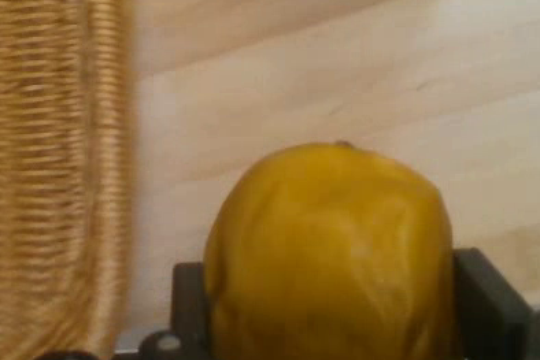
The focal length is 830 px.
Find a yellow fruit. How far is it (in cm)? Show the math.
Location: (329, 248)
Opposite edges: (210, 300), (450, 276)
Size in the image = sqrt((450 - 210)^2 + (300 - 276)^2) = 241 px
Real size: about 4.7 cm
Depth = focal length * real size / size in the image = 830 * 4.7 / 241 = 16.2 cm
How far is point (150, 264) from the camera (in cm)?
35.4
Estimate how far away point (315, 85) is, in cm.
32.9
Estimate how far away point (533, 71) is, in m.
0.305
